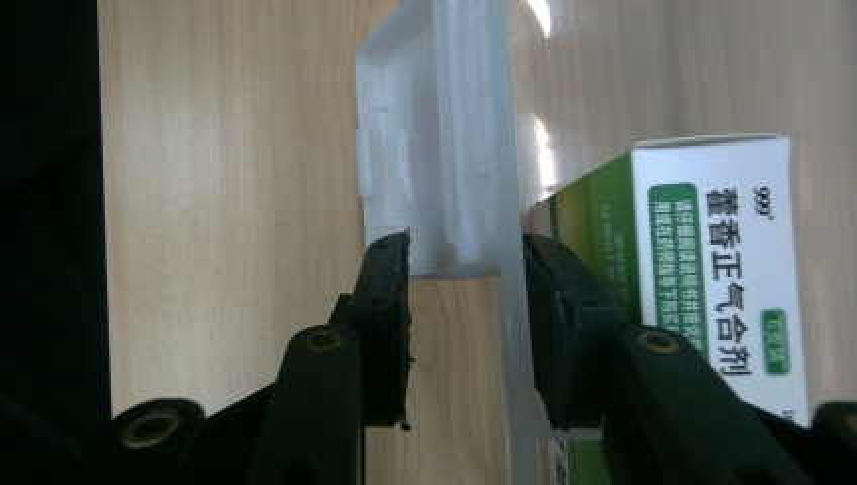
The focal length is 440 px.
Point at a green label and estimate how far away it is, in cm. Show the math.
Pixel: (674, 201)
Edge pixels: (672, 184), (682, 333)
Size in pixels = √((682 − 672)² + (333 − 184)²) = 149 px
Actual size ≈ 2.7 cm
Depth = focal length × actual size / size in pixels = 440 × 2.7 / 149 = 8.0 cm
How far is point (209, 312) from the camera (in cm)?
17.8
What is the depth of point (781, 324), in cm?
7.8
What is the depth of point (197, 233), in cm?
18.0
